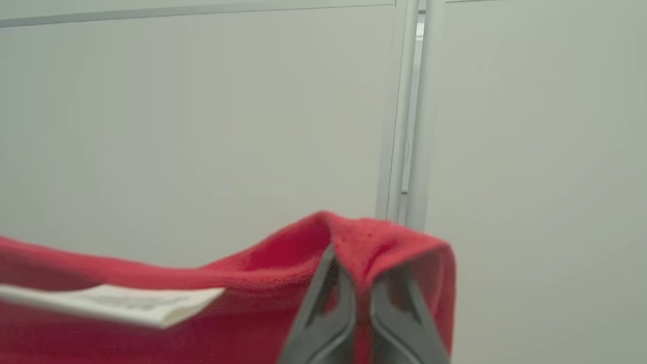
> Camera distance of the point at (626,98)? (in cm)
64.8 cm.
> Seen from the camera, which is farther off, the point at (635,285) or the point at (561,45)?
The point at (561,45).
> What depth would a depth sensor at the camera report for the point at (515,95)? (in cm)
70.6 cm.
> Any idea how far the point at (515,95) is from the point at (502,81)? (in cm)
2.9 cm.
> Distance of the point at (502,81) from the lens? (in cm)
71.6 cm.
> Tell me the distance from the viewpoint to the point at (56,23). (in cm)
109.0 cm.
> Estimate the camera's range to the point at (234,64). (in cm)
88.6 cm.
